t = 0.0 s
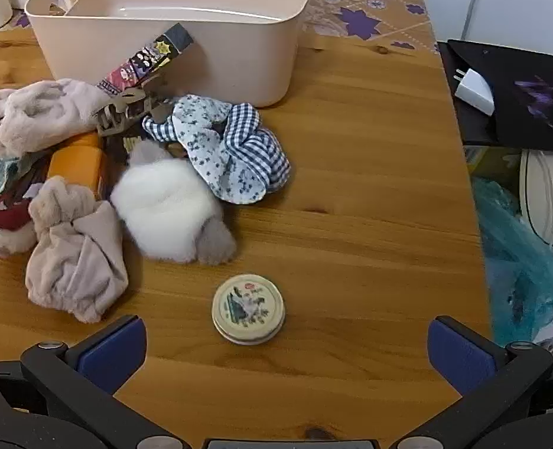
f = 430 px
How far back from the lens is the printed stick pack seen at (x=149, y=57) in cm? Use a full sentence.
The estimated depth of the printed stick pack seen at (x=149, y=57) from the camera is 35 cm.

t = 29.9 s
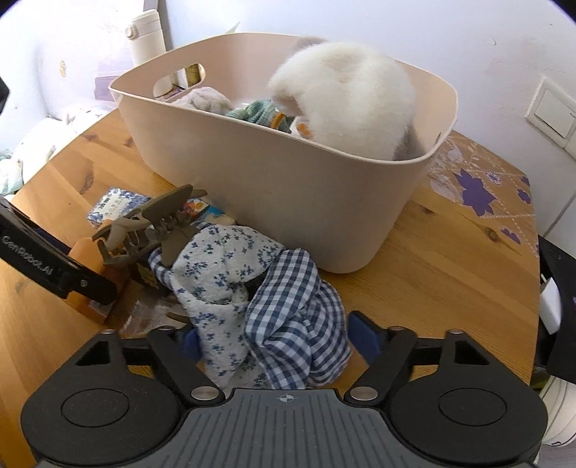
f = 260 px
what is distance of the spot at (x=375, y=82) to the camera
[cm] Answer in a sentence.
The distance between the camera and the spot at (x=375, y=82) comes out to 10 cm.

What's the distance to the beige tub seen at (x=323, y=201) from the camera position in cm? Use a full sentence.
The beige tub seen at (x=323, y=201) is at a depth of 13 cm.

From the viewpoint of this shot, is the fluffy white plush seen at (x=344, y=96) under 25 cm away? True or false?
true

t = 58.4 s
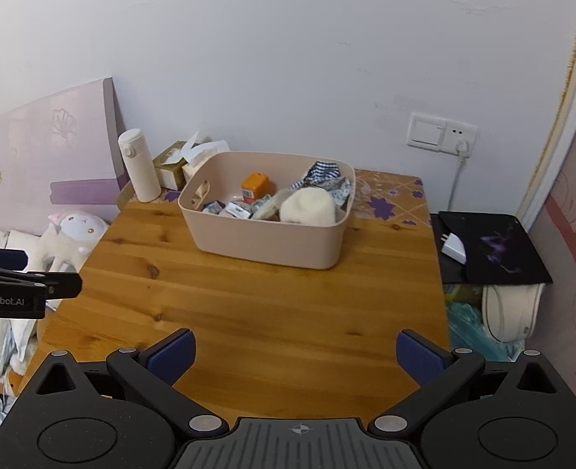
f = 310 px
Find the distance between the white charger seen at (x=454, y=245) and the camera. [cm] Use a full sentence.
Measured from the camera, the white charger seen at (x=454, y=245) is 62 cm away.

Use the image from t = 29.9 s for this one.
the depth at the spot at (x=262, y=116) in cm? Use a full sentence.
The z-distance from the camera to the spot at (x=262, y=116) is 18 cm.

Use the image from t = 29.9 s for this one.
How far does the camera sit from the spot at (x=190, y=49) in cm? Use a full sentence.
From where the picture was taken, the spot at (x=190, y=49) is about 24 cm away.

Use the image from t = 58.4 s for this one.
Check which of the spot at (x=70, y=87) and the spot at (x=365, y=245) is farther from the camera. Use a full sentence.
Ranking the spot at (x=70, y=87) and the spot at (x=365, y=245) by depth, the farther comes out as the spot at (x=70, y=87).

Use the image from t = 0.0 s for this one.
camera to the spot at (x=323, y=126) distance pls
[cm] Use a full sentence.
The estimated depth of the spot at (x=323, y=126) from the camera is 44 cm.

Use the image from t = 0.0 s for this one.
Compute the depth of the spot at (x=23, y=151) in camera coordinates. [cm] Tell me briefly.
The depth of the spot at (x=23, y=151) is 33 cm.

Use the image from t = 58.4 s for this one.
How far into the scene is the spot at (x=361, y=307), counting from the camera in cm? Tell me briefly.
The spot at (x=361, y=307) sits 49 cm from the camera.

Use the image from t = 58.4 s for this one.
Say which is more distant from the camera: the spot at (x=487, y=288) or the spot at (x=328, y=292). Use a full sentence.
Comparing the spot at (x=328, y=292) and the spot at (x=487, y=288), the more distant object is the spot at (x=487, y=288).

